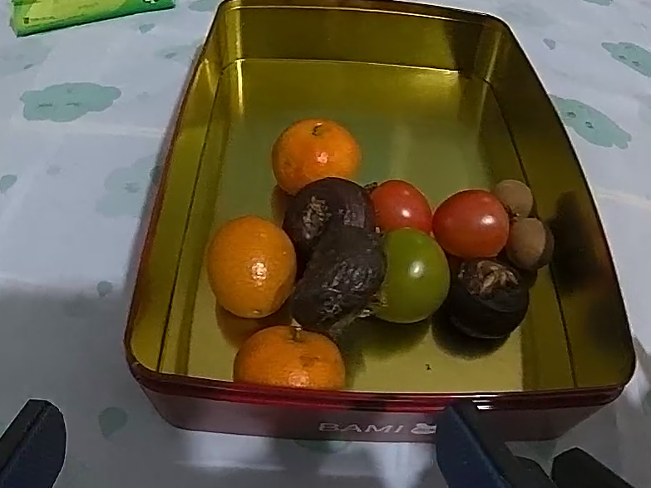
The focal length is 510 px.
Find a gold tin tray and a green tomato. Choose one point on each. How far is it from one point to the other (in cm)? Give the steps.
Gold tin tray: at (441, 96), depth ≈ 28.8 cm
Green tomato: at (417, 276), depth ≈ 18.5 cm
Offset in the image plane ≈ 12.1 cm
Depth offset = 28.8 − 18.5 = 10.3 cm
Total distance = √(offset in the image plane² + depth offset²) = √(12.1² + 10.3²) = 15.9 cm
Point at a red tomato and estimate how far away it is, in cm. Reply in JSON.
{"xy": [472, 224], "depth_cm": 20.4}
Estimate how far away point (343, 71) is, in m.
0.303
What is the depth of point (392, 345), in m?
0.202
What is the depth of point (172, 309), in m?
0.209
